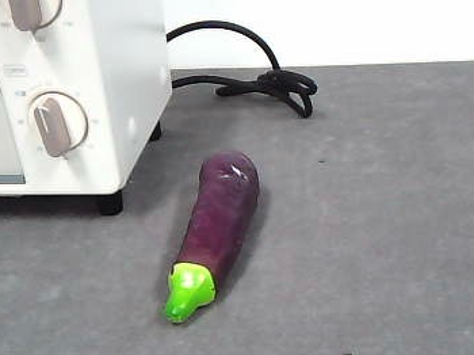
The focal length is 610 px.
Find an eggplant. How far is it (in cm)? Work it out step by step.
Position in the image: (224, 207)
Edge pixels: (188, 231), (241, 247)
Size in the image = √((241 − 188)² + (247 − 231)²) = 55 px
Physical size ≈ 3.5 cm
Depth = focal length × physical size ÷ size in the image = 610 × 3.5 ÷ 55 = 38.8 cm
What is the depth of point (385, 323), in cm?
33.8
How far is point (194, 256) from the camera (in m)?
0.35
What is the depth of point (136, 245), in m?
0.41
